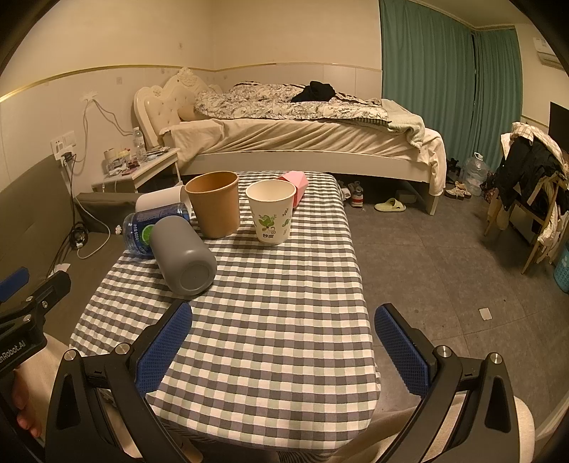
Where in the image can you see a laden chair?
(525,178)

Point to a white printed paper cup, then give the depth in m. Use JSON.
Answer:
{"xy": [270, 210], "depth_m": 0.288}

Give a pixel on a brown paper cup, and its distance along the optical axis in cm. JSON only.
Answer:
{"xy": [215, 203], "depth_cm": 31.0}

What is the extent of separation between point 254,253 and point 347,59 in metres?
2.790

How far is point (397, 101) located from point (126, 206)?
298.5cm

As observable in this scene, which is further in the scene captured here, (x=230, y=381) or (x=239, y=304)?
(x=239, y=304)

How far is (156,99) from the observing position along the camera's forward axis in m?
1.154

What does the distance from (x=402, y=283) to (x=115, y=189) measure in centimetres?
146.7

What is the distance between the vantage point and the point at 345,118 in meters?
1.100

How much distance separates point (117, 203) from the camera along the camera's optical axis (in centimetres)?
67.8

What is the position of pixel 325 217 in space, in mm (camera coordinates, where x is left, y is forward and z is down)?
(-74, 389, -39)

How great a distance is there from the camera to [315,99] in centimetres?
152.4

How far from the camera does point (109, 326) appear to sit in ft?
0.666

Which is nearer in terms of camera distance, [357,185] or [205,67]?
[357,185]

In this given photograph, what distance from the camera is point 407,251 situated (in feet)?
3.475

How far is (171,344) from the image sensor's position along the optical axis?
0.080m

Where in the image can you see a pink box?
[295, 183]

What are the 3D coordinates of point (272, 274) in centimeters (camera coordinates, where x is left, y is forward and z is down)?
(1.6, 28.5, 4.6)

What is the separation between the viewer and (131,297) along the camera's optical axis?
243 mm

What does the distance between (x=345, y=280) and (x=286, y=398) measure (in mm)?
162

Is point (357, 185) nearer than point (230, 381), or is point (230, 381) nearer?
point (230, 381)
